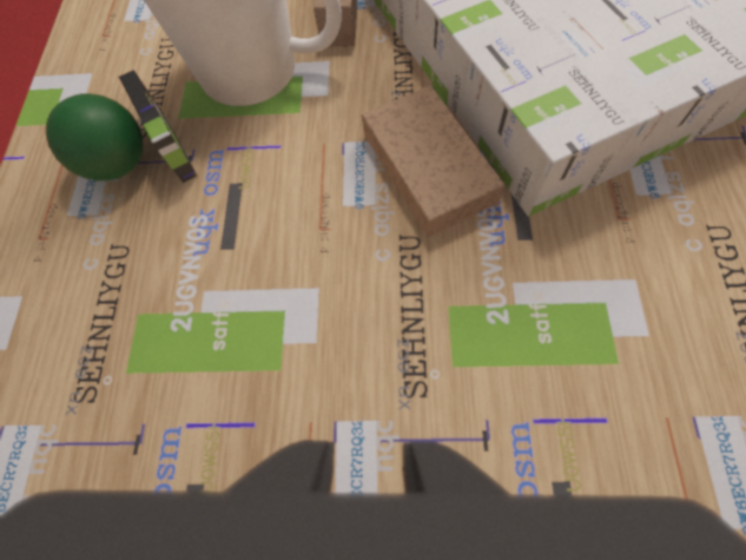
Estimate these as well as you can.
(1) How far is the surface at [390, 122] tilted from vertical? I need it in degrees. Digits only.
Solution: 90
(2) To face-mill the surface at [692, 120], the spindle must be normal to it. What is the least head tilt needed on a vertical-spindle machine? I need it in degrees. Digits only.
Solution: 90
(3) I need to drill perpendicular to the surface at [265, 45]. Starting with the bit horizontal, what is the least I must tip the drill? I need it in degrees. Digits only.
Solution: 6
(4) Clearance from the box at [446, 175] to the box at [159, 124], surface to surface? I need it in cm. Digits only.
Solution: 12.1
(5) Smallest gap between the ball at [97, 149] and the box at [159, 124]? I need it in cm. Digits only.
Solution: 0.5
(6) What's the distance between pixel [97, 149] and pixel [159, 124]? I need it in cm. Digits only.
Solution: 4.2
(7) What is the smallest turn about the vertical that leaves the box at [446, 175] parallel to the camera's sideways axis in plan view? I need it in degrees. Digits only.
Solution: 64
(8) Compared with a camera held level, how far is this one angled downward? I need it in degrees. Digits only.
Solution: 67
